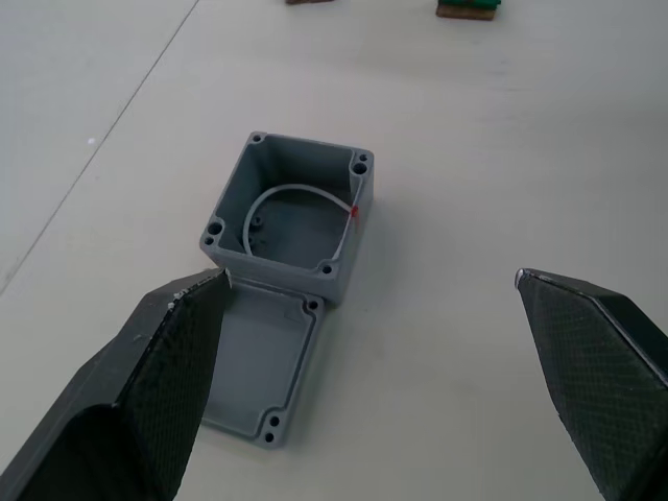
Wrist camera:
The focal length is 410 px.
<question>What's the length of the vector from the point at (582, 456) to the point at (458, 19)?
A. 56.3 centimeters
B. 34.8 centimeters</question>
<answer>B.</answer>
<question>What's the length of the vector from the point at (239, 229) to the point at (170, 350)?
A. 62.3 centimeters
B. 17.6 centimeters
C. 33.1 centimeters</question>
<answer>B.</answer>
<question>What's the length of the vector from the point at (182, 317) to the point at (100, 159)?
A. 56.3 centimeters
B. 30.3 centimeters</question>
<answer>B.</answer>
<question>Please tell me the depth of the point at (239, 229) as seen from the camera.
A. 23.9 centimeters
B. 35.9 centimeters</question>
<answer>A.</answer>
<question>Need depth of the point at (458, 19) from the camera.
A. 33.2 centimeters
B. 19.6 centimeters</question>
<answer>A.</answer>
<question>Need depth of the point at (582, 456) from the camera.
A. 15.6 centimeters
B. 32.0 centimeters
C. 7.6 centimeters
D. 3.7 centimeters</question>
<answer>C.</answer>
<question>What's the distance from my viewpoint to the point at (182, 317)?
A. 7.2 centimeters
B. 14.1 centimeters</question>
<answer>A.</answer>
